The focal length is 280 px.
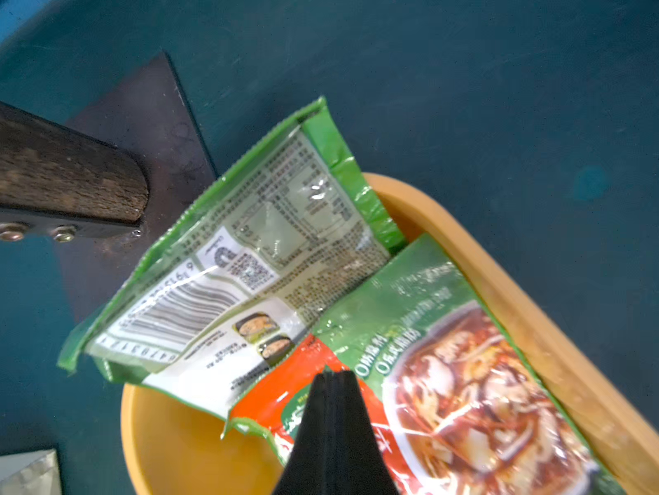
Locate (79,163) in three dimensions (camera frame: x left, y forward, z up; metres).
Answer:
(0.138, 0.147, 0.043)

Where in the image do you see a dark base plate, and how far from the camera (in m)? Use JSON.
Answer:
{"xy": [134, 142], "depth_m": 0.197}

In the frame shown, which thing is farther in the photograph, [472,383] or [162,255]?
[472,383]

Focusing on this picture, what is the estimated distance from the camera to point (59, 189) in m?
0.139

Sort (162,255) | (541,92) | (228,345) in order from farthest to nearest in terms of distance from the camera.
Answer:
(541,92) > (228,345) > (162,255)

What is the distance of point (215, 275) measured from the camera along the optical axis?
0.102 meters

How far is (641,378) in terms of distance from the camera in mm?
141

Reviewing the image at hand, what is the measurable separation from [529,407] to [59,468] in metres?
0.306

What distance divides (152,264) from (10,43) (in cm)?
30.0

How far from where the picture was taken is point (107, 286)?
0.652ft

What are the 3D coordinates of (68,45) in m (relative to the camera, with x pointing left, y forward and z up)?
(0.211, 0.210, 0.152)

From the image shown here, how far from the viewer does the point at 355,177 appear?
98 mm

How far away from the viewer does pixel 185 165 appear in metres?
0.187

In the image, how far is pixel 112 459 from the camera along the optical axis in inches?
7.74

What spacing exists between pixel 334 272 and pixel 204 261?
2.04 inches

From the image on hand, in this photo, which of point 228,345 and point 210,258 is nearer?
point 210,258

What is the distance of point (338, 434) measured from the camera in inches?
2.65

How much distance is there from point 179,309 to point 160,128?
0.488ft
